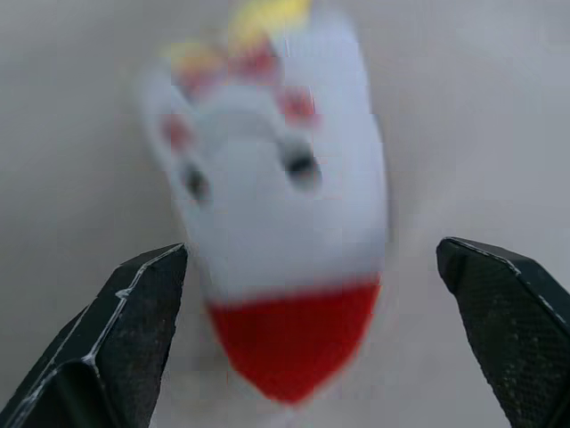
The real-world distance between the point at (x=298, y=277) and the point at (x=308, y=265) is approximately 0.4 centimeters.
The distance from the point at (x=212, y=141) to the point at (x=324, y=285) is 5.1 centimeters.
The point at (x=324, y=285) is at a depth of 8.8 centimeters.
